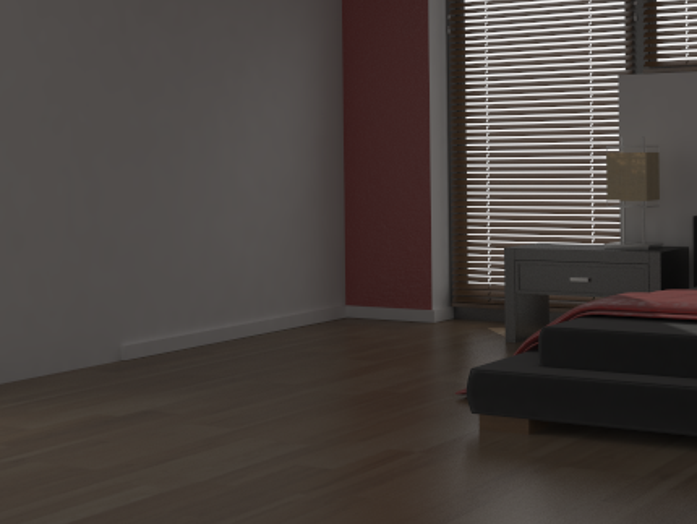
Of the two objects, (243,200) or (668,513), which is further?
(243,200)

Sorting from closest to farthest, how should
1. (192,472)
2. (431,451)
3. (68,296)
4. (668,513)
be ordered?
1. (668,513)
2. (192,472)
3. (431,451)
4. (68,296)

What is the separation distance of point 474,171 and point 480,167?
36 mm

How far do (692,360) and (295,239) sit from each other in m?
3.15

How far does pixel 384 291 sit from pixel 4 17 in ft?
9.45

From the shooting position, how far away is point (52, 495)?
358cm

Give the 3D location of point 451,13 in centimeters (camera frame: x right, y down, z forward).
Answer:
(53, -127, 741)

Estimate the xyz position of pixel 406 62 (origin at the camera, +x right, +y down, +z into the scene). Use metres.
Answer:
(0.29, -1.02, 7.37)

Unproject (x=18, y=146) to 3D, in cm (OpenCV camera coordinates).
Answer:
(-126, -44, 539)

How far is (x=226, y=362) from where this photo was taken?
5.94 metres

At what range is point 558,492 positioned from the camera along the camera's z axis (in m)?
3.69

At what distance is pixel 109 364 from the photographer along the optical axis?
588cm

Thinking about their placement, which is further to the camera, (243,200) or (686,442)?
(243,200)

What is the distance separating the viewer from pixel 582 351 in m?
4.47

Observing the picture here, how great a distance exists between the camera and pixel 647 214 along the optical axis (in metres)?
6.72

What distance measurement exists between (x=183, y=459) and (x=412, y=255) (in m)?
3.54

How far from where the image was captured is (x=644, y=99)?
21.9ft

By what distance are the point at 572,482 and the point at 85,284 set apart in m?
2.59

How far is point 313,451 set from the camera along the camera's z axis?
13.6 feet

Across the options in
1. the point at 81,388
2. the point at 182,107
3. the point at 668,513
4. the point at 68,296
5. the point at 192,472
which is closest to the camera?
the point at 668,513

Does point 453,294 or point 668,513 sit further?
point 453,294

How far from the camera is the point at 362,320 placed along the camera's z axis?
749cm

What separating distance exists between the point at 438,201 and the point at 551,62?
0.90 m
